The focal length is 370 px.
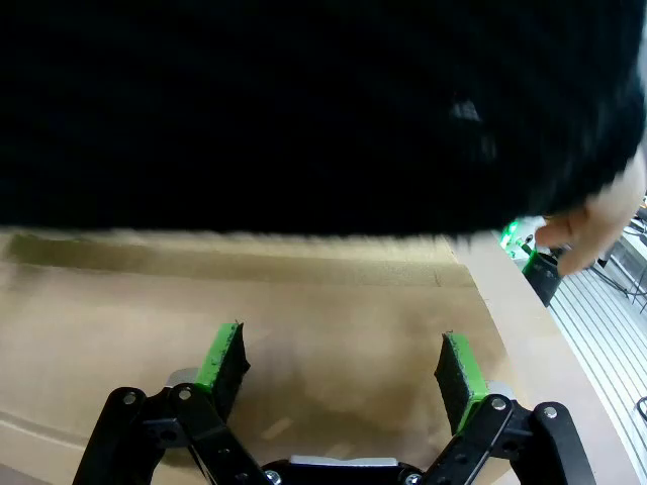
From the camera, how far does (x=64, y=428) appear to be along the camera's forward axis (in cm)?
10.7

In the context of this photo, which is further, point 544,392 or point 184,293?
point 544,392

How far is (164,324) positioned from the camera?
0.162 metres

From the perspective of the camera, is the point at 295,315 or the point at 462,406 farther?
the point at 295,315

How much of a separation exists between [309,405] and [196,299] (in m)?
0.082

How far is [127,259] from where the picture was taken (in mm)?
198

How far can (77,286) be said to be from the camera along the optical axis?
6.81 inches

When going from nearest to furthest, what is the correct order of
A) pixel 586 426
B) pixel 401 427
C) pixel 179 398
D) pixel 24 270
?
1. pixel 179 398
2. pixel 401 427
3. pixel 24 270
4. pixel 586 426

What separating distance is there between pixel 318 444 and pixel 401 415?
0.118ft

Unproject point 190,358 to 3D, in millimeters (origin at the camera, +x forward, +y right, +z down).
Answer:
(149, -59, 49)

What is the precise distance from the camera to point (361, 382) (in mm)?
149

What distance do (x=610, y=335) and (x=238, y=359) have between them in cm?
69.7

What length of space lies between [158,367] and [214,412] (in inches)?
2.82

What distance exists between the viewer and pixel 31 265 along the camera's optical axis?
181 millimetres

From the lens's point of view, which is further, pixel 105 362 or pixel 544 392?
pixel 544 392

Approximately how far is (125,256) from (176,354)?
0.087m

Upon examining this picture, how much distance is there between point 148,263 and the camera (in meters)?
0.198

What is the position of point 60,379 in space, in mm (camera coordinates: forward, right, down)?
(125, -117, 58)

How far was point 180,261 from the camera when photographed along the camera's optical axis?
20.2 centimetres

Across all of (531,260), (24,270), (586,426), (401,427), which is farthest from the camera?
(531,260)

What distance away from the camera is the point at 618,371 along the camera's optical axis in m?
0.450

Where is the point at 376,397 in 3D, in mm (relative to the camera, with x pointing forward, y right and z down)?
(143, 22, 62)

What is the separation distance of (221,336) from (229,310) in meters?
0.052
